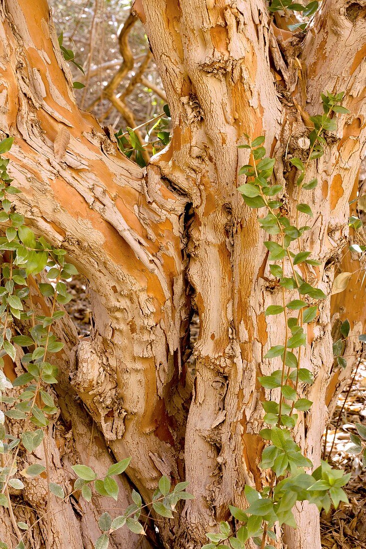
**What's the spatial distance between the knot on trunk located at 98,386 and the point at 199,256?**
21.6cm

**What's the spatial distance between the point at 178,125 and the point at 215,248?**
16.3cm

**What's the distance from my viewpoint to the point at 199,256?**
101.7cm

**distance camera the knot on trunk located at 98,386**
103.2cm

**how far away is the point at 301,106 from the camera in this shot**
98.3cm

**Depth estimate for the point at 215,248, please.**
100.6cm

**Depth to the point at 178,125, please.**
98.5cm

